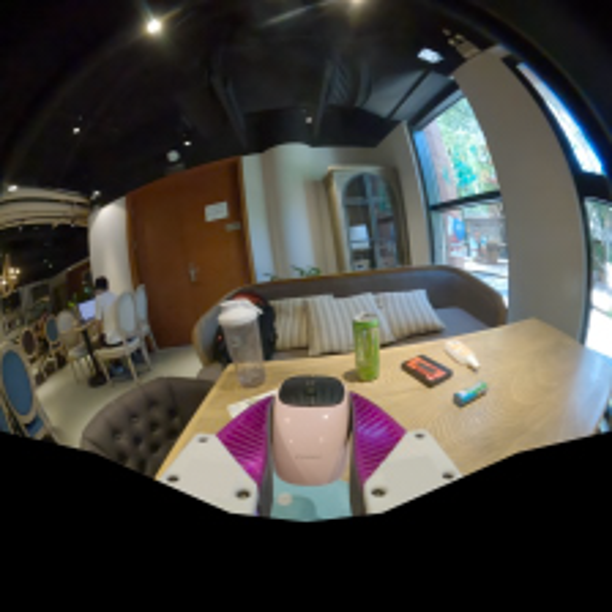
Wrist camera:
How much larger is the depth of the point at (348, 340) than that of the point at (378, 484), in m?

Depth-wise, the point at (348, 340) exceeds the point at (378, 484) by 1.15 m.

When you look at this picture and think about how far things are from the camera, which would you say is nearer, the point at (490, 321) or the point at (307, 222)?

Comparing the point at (490, 321) with the point at (307, 222), the nearer to the camera is the point at (490, 321).

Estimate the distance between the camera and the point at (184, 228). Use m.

The distance between the camera and the point at (184, 228) comes out to 2.81 m.

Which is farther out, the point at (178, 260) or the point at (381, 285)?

As for the point at (178, 260) and the point at (381, 285), the farther away is the point at (178, 260).

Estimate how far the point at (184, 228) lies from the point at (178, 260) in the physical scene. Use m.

The point at (178, 260) and the point at (184, 228) sit about 0.45 m from each other.

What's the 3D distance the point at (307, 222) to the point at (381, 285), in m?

The distance of the point at (307, 222) from the point at (381, 285) is about 1.62 m.

